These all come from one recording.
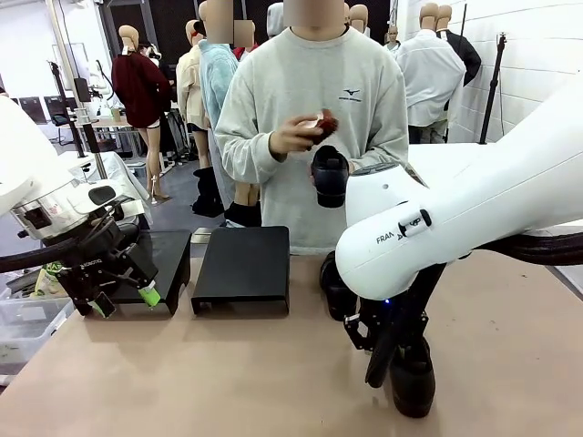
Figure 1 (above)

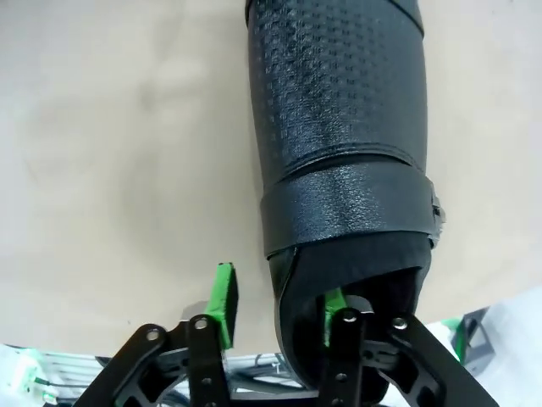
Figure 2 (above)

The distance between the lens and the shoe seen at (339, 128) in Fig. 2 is 9.7 cm.
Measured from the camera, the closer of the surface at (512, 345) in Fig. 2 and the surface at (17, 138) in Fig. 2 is the surface at (17, 138) in Fig. 2.
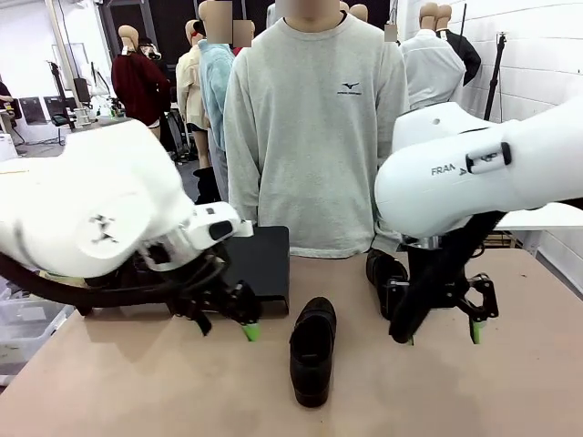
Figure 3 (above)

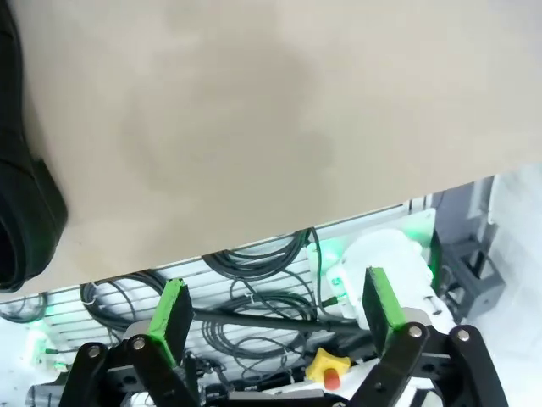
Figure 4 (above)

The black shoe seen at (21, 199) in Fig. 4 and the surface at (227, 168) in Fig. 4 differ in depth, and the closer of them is the black shoe seen at (21, 199) in Fig. 4.
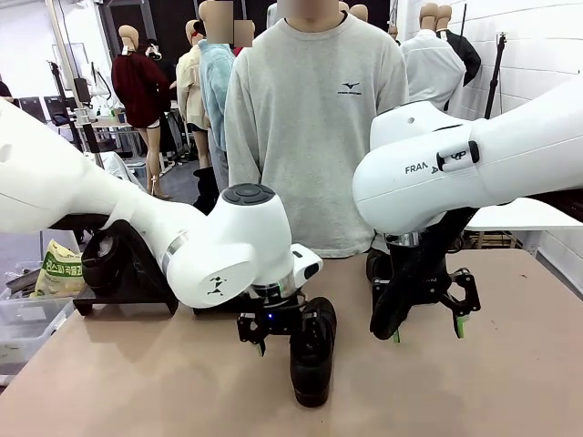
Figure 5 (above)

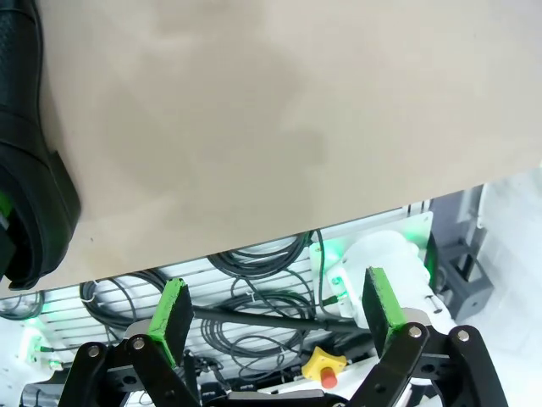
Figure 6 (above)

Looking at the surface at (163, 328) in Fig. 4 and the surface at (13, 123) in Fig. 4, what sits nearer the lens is the surface at (163, 328) in Fig. 4.
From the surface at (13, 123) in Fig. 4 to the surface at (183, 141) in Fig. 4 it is 14.8 cm.
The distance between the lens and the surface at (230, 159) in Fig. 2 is 16.8 cm.
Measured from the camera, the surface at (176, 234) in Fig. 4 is 28.2 cm away.
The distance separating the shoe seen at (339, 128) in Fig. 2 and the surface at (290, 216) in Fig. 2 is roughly 3.3 cm.
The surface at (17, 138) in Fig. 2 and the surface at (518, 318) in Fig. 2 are 202.5 cm apart.
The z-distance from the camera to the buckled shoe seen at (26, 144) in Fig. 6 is 16.4 cm.
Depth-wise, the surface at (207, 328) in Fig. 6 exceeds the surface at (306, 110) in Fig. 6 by 34.9 cm.
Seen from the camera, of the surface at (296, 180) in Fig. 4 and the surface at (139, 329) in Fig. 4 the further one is the surface at (296, 180) in Fig. 4.
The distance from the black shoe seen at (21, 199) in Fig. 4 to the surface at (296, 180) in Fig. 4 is 22.8 cm.
